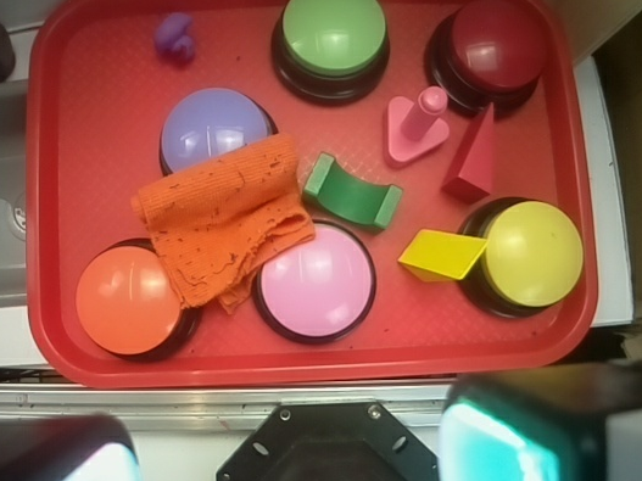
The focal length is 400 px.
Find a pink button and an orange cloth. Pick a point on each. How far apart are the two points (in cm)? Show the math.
Pink button: at (317, 279), depth ≈ 25.8 cm
Orange cloth: at (223, 219), depth ≈ 26.2 cm
Gap across the image ≈ 7.2 cm
Depth gap = 26.2 - 25.8 = 0.4 cm
Distance = √(gap across the image² + depth gap²) = √(7.2² + 0.4²) = 7.2 cm
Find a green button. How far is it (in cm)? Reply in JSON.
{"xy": [334, 33], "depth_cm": 26.3}
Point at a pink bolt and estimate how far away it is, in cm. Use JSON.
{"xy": [417, 124], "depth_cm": 26.1}
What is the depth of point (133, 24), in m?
0.295
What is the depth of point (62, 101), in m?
0.291
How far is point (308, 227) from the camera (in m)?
0.253
